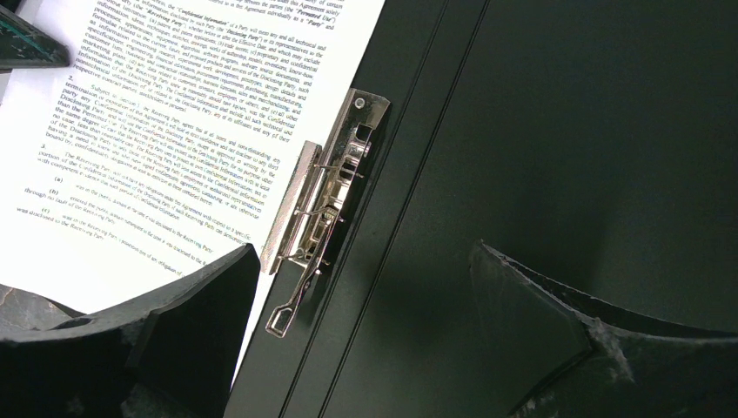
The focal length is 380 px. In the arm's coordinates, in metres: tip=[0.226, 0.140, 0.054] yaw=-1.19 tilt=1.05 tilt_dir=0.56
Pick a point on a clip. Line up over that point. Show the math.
Clip: pixel (326, 201)
Where the gripper would land: (389, 254)
Offset right in the image ≈ -0.031 m
Offset up in the image ≈ 0.027 m
Image right, in the arm's axes = (cos(yaw), sin(yaw)) = (cos(-1.19), sin(-1.19)) = (0.372, -0.928)
Image up, in the arm's axes = (-sin(yaw), cos(yaw)) = (0.928, 0.372)
Move = offset right * image right + offset up * image up = -0.031 * (0.372, -0.928) + 0.027 * (0.928, 0.372) = (0.014, 0.039) m
Target = tip + move = (0.226, 0.140) + (0.014, 0.039) = (0.240, 0.179) m
Length of the move = sqrt(0.014^2 + 0.039^2) = 0.041 m
Lined up to begin with (within 0.02 m)? 0.041 >= 0.02, so no
